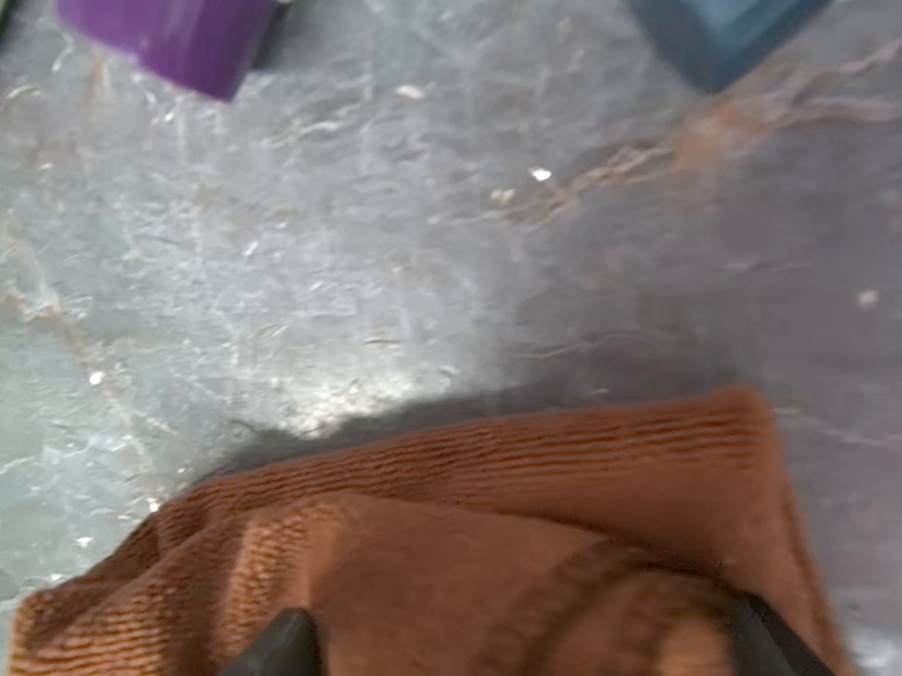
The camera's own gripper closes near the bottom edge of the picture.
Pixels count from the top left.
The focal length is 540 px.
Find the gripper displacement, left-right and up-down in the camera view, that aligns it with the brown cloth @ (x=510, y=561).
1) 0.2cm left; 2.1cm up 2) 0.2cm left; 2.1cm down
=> 1)
